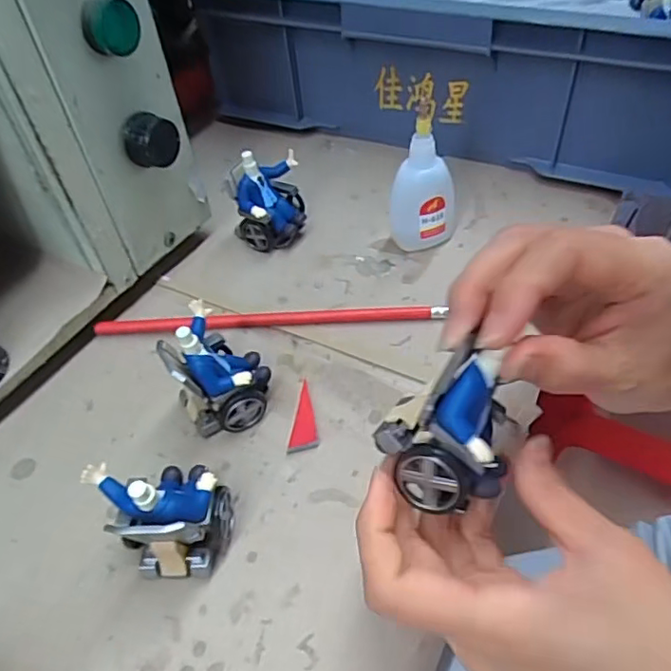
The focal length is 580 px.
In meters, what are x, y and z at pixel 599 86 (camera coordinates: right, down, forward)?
(0.178, -0.168, 0.397)

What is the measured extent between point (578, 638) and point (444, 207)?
28.2 centimetres

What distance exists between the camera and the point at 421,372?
13.24 inches

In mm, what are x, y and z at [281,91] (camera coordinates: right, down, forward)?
(-49, -223, 534)

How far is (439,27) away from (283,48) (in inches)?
6.01

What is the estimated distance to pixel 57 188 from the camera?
1.073 ft

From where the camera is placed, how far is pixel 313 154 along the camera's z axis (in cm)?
51.0

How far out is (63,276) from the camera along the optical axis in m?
0.389

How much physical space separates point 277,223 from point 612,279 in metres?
0.260

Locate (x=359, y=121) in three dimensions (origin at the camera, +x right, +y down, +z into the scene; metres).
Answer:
(0.021, -0.185, 0.509)

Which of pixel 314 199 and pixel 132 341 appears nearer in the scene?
pixel 132 341

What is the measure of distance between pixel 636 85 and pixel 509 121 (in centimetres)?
8.7

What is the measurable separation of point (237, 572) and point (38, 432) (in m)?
0.150

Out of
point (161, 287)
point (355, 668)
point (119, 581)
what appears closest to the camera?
point (355, 668)

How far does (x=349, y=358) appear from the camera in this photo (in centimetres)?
34.8

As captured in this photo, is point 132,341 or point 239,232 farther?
point 239,232

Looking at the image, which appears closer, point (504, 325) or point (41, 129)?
point (504, 325)

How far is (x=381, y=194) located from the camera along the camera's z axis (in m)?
0.465

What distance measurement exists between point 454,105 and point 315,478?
315 mm

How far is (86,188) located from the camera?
337 mm

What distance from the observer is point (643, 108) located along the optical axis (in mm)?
404

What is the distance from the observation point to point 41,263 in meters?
0.397

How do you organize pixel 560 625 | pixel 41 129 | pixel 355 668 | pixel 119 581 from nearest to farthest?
pixel 560 625 < pixel 355 668 < pixel 119 581 < pixel 41 129
